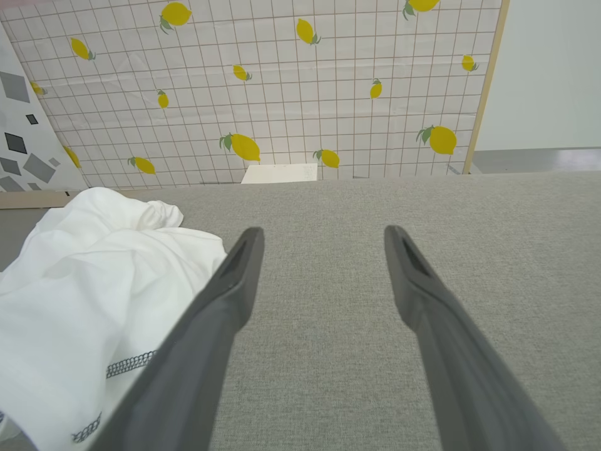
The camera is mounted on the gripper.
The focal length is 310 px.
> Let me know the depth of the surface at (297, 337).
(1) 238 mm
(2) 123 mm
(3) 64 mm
1
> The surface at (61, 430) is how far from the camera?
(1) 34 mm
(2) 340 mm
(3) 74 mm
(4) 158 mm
4
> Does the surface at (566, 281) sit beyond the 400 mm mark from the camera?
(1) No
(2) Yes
1
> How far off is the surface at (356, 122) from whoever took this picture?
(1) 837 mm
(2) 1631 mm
1
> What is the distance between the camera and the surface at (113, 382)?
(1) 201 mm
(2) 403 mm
1
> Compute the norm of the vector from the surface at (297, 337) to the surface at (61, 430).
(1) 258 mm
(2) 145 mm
2
